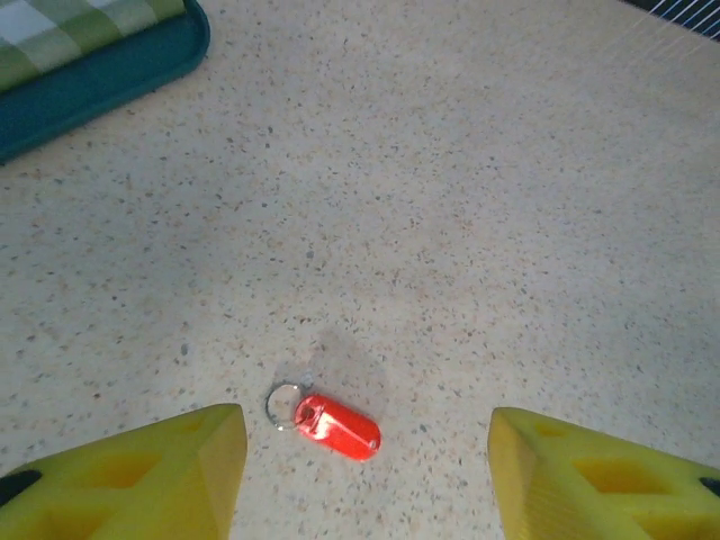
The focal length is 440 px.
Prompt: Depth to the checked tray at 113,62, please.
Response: 242 millimetres.

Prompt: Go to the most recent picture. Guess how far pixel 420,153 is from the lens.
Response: Somewhere near 311 millimetres.

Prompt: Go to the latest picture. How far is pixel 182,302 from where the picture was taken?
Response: Its depth is about 222 millimetres.

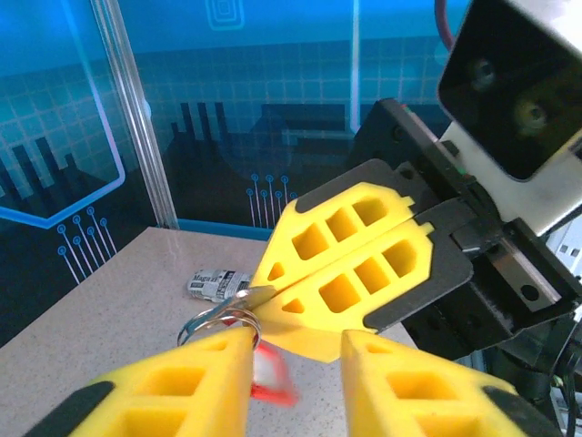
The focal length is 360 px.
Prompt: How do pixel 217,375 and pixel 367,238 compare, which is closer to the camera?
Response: Pixel 217,375 is closer.

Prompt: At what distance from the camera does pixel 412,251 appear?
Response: Pixel 412,251 sits about 112 millimetres away.

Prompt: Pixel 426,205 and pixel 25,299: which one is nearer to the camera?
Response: That would be pixel 426,205.

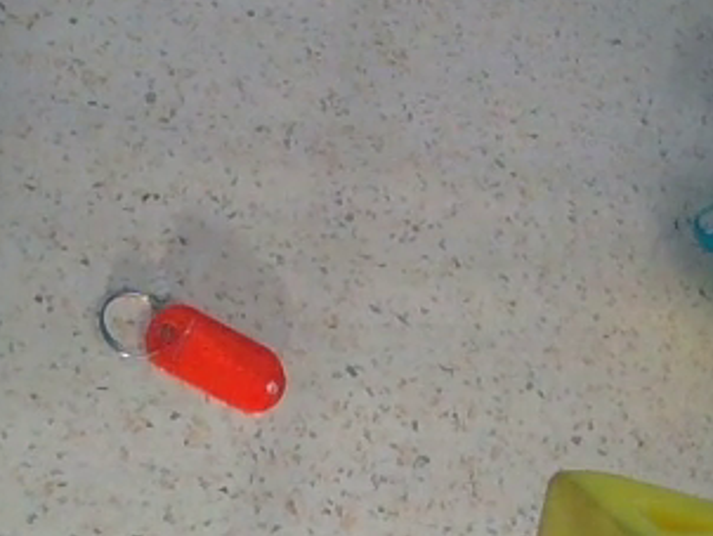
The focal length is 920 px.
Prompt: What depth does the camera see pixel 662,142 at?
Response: Depth: 458 millimetres.

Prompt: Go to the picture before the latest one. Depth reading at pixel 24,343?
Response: Looks like 601 millimetres.

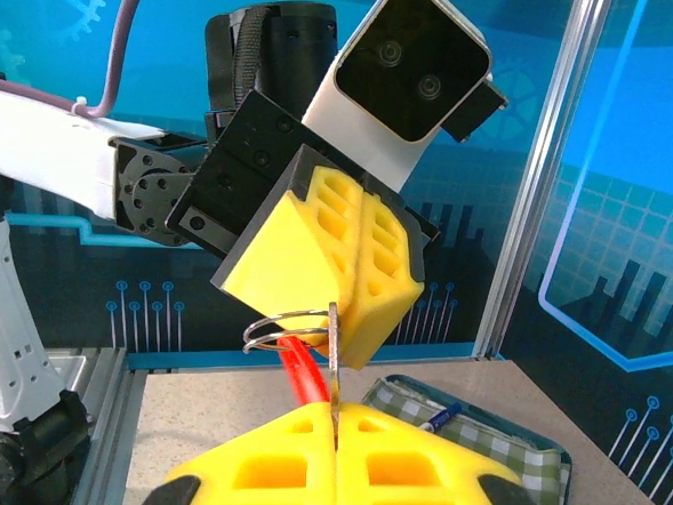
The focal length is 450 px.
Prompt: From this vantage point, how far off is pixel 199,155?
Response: The camera is 289 millimetres from pixel 199,155.

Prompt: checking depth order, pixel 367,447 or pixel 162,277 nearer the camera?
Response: Pixel 367,447 is closer to the camera.

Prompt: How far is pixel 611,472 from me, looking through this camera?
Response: About 665 millimetres.

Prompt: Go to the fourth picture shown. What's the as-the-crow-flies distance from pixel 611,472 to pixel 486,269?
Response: roughly 406 millimetres

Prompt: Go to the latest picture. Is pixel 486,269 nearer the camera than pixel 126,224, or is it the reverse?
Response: That would be pixel 126,224.

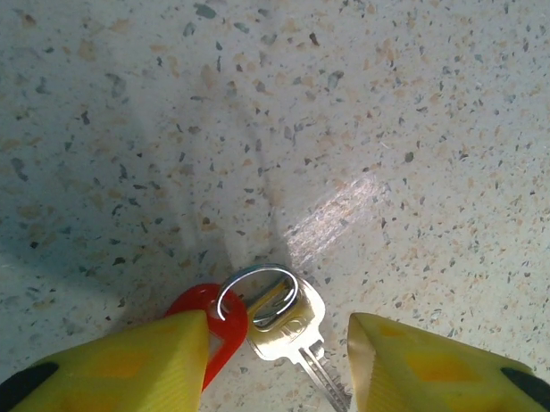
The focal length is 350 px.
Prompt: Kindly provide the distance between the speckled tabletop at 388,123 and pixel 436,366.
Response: My estimate is 68 millimetres.

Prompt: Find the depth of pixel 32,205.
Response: That's 75 millimetres.

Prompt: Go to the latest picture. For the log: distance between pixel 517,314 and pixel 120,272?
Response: It comes to 161 millimetres.

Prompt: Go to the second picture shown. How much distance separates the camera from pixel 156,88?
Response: That's 782 millimetres.

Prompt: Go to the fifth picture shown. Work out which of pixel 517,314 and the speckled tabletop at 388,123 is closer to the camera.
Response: The speckled tabletop at 388,123 is closer.

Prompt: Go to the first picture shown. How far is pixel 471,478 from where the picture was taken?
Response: About 248 millimetres.

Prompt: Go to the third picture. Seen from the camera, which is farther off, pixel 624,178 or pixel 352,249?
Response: My answer is pixel 624,178.

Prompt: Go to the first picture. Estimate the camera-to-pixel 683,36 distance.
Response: It's 524 millimetres away.

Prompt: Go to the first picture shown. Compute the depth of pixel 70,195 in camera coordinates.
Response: Its depth is about 218 millimetres.

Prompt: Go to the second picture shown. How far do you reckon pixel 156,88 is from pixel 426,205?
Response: They're about 797 millimetres apart.

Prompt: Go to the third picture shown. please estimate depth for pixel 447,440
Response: The camera is 335 millimetres from pixel 447,440.

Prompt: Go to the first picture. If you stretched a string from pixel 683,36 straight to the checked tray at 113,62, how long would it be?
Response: 621 millimetres or so.

